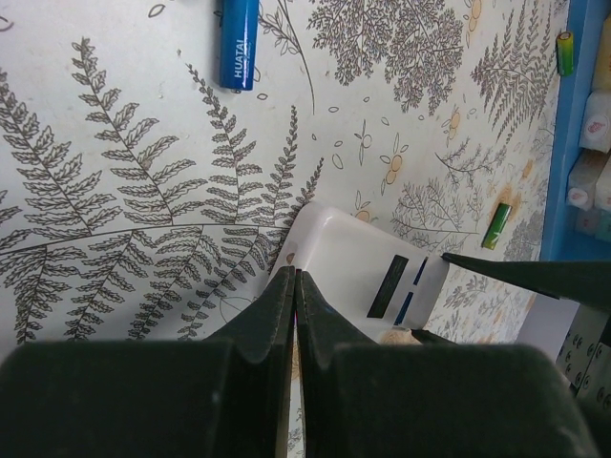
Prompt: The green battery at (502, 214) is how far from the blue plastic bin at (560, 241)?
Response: around 28.9 centimeters

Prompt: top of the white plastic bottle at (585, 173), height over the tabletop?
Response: around 4.0 centimeters

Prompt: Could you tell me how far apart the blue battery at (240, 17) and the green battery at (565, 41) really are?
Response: around 30.7 centimeters

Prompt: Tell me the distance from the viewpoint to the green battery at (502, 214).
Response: around 33.5 centimeters

